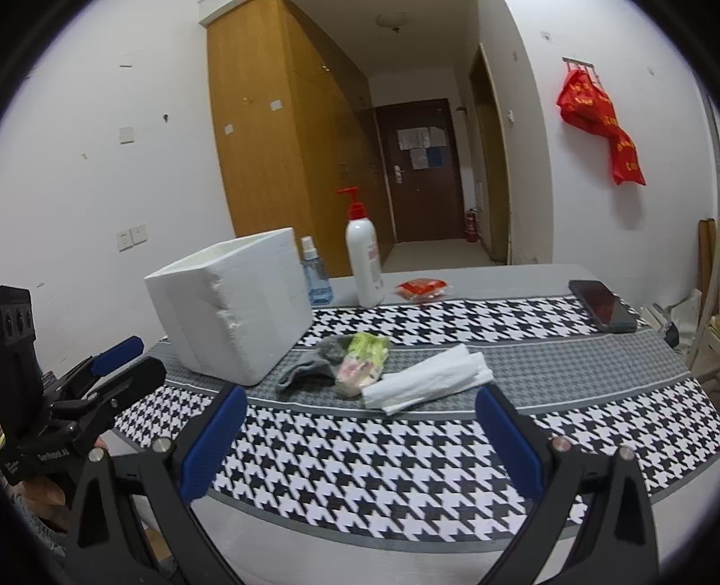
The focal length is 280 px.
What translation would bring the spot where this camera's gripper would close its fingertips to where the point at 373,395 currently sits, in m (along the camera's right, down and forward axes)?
(0.011, 0.044, 0.113)

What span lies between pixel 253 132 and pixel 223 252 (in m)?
1.33

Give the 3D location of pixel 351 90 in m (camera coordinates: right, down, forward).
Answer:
(-0.095, -2.233, 2.206)

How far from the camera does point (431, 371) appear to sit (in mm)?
252

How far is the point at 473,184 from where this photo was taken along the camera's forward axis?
130.18 inches

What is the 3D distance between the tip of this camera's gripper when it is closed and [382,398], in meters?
0.12

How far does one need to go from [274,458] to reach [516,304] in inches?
15.36

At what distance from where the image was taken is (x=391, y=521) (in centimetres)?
15.0

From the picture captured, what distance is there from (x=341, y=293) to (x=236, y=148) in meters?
1.45

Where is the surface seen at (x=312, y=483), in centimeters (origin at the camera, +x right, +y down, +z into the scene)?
(-4.0, 14.5, 19.0)

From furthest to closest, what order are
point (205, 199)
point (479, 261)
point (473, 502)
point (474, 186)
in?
point (474, 186), point (479, 261), point (205, 199), point (473, 502)

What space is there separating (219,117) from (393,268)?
226.6cm

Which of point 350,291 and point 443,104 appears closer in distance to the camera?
point 350,291

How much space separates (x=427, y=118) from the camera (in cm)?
303.7

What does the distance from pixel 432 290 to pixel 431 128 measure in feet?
12.05

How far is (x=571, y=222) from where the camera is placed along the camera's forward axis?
3.324ft

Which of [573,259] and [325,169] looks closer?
[573,259]

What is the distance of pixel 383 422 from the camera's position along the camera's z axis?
24.1 centimetres

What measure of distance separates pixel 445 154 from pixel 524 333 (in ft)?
12.18

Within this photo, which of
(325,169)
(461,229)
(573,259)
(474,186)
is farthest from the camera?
(461,229)

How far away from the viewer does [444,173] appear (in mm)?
3353

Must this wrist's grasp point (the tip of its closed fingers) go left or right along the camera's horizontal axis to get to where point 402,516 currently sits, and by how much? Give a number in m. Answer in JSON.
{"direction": "right", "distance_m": 0.028}

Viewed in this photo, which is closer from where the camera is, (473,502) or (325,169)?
(473,502)

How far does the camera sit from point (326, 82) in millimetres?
1603

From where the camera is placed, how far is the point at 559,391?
8.47 inches

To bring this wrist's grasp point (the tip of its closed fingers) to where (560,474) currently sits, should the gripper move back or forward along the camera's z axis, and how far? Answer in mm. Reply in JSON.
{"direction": "back", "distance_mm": 80}

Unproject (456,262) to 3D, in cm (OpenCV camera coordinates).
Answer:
(104.9, -48.1, 284.7)
